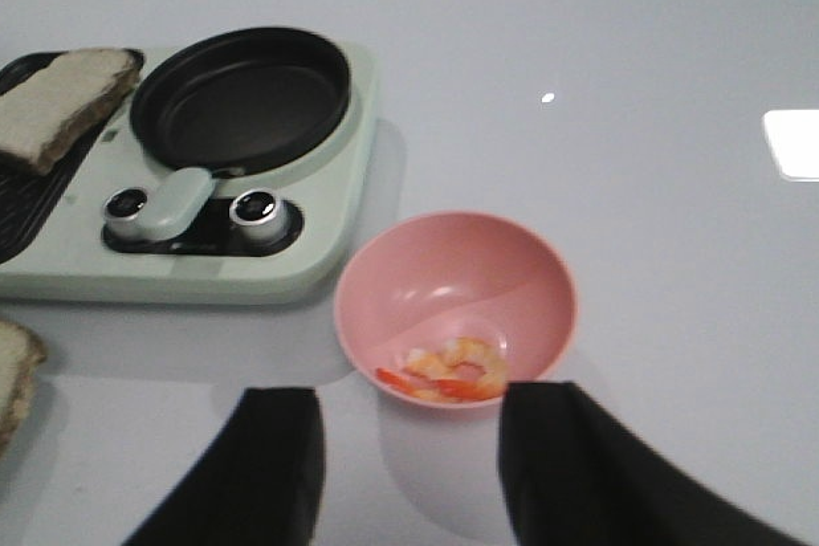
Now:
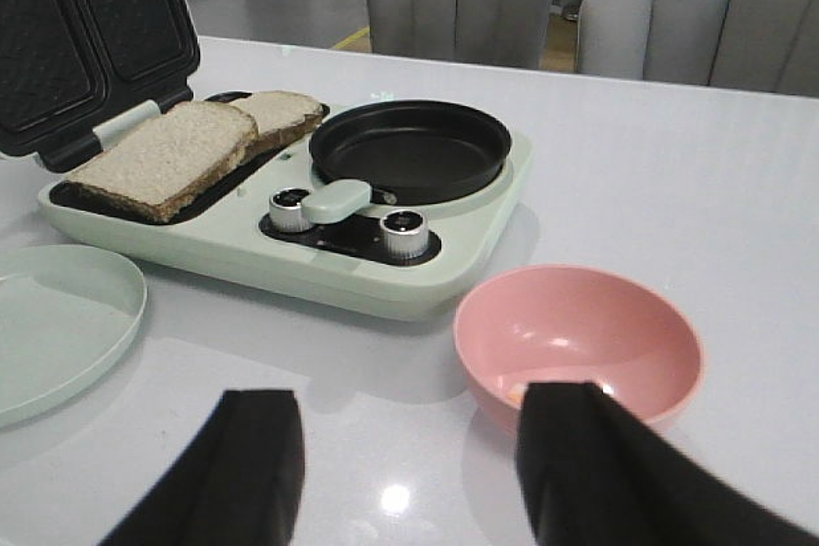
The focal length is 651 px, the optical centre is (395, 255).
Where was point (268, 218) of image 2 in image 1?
[109, 229]
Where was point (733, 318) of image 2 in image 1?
[600, 205]
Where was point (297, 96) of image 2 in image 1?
[102, 51]
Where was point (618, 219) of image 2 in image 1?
[479, 112]
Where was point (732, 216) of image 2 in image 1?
[587, 81]
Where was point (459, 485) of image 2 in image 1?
[377, 463]
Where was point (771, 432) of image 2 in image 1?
[647, 323]
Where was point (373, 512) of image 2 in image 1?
hidden
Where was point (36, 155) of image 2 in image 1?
out of view
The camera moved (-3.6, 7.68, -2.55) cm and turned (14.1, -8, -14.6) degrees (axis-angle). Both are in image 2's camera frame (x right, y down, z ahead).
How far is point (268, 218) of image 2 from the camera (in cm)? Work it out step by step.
Match in image 1: (109, 229)
Lens distortion: small
Corrected for the turn = (109, 229) rotated by (-14.1, 8, 14.6) degrees = (205, 329)
Shift in y = 329 - 218 = 111 px
Pixels from centre = 329 - 255 = 74 px
Depth = (focal length * move down - pixels from centre * move ahead) / shift = (651 * 7.68 - 74 * (-2.55)) / 111 = (4999.68 - (-188.7)) / 111 = 5188.38 / 111 = 46.7 cm
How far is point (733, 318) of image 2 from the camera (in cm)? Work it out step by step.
Match in image 1: (600, 205)
Lens distortion: small
Corrected for the turn = (600, 205) rotated by (-14.1, 8, 14.6) degrees = (696, 437)
Shift in y = 437 - 318 = 119 px
Pixels from centre = 437 - 255 = 182 px
Depth = (focal length * move down - pixels from centre * move ahead) / shift = (651 * 7.68 - 182 * (-2.55)) / 119 = (4999.68 - (-464.1)) / 119 = 5463.78 / 119 = 45.9 cm
